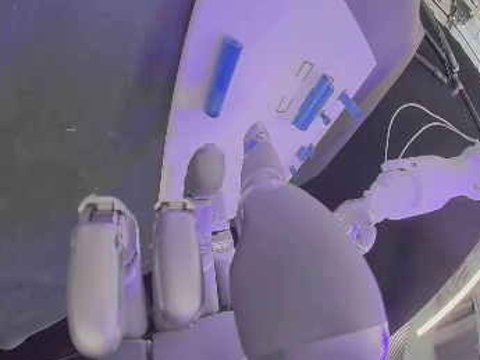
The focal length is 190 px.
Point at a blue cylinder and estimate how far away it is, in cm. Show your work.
Position in the image: (228, 53)
Edges: (208, 114), (234, 38)
Size in the image = √((234 − 208)² + (114 − 38)²) = 80 px
True size ≈ 4.9 cm
Depth = focal length × true size ÷ size in the image = 190 × 4.9 ÷ 80 = 11.6 cm
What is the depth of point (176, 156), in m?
0.17
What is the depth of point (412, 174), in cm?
32.5
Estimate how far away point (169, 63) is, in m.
0.10
